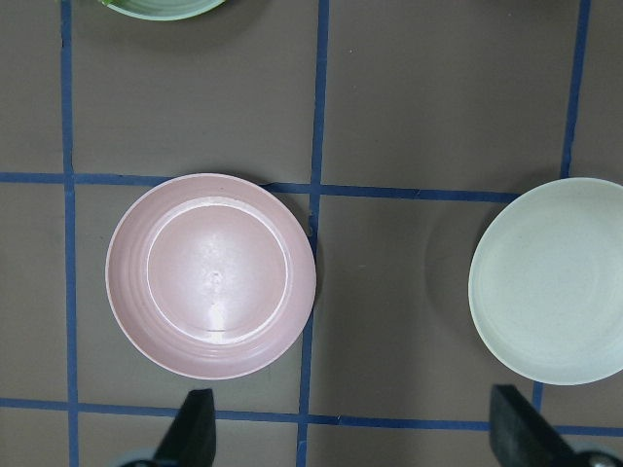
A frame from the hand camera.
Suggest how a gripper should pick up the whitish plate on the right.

Grip it gently by the rim and keep it level while lifting.

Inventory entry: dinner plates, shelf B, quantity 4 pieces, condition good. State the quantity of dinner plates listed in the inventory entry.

4 pieces

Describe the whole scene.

Round, pale-coloured dishes are spread out on a grey-brown surface marked with a grid of blue lines. One dish is pink and another is whitish, while a pale green one is cut off at the top edge. Dark gripper fingers show at the bottom of the photo.

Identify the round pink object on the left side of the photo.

It is a shallow pink plate.

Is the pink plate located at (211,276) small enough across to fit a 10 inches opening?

yes

